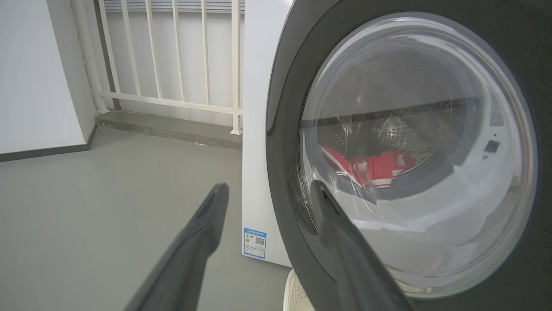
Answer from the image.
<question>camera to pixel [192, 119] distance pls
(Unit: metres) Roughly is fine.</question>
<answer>1.26 m.</answer>
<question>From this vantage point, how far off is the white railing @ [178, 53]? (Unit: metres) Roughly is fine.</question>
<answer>1.03 m.</answer>
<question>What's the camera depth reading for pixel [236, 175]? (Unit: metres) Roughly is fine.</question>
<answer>0.93 m.</answer>
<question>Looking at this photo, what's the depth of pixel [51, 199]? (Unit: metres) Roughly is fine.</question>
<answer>0.68 m.</answer>
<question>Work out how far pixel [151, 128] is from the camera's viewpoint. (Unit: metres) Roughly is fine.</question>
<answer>1.16 m.</answer>
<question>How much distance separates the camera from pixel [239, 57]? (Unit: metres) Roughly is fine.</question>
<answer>0.97 m.</answer>
